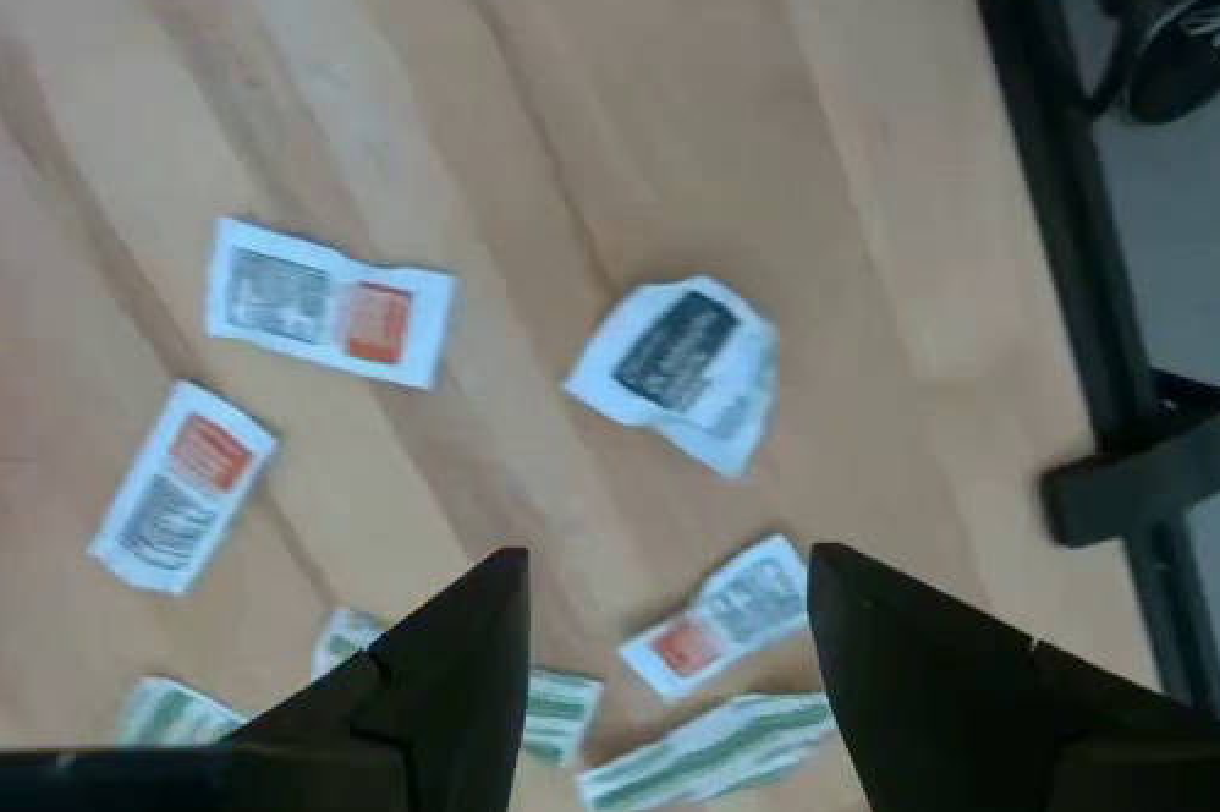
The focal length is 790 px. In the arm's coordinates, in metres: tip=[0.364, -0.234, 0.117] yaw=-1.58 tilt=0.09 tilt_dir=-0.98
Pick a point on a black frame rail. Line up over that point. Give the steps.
Black frame rail: pixel (1074, 255)
Where the gripper would land: (598, 381)
Gap right in the picture: about 0.129 m
Gap up in the picture: about 0.034 m
Picture right, in the arm's axes = (cos(yaw), sin(yaw)) = (cos(-1.58), sin(-1.58)) = (-0.009, -1.000)
Picture up, in the arm's axes = (-sin(yaw), cos(yaw)) = (1.000, -0.009)
Move = gap right * picture right + gap up * picture up = 0.129 * (-0.009, -1.000) + 0.034 * (1.000, -0.009) = (0.033, -0.129) m
Target = tip + move = (0.364, -0.234) + (0.033, -0.129) = (0.397, -0.363) m
Length of the move = sqrt(0.033^2 + (-0.129)^2) = 0.133 m
Lined up to begin with (within 0.02 m)? 0.133 >= 0.02, so no
